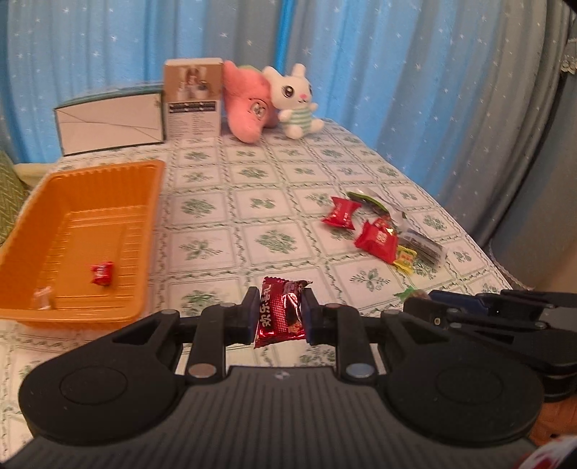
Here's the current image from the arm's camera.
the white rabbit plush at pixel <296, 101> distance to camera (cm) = 59.0
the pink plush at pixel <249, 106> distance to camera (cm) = 59.2
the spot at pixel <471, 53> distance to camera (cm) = 67.3
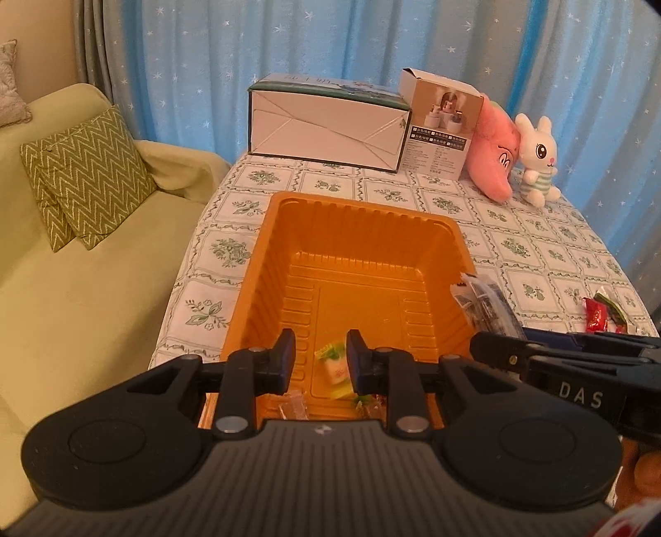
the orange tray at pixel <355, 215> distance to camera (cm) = 33.8
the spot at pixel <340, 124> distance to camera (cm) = 48.9
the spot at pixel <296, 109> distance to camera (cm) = 47.3
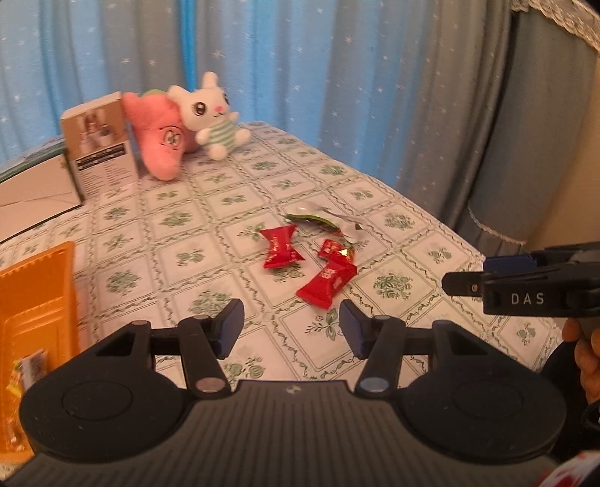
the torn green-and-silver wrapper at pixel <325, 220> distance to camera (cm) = 38.9
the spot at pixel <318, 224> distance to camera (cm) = 41.4
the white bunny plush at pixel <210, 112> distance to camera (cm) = 51.2
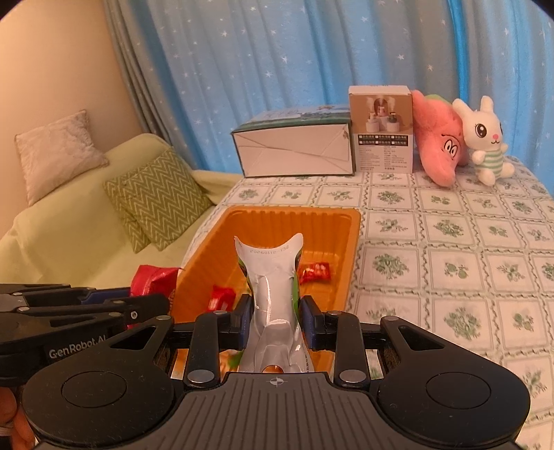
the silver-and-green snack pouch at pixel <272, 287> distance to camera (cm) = 13.8
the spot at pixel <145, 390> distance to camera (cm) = 4.7
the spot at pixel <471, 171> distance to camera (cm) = 47.5
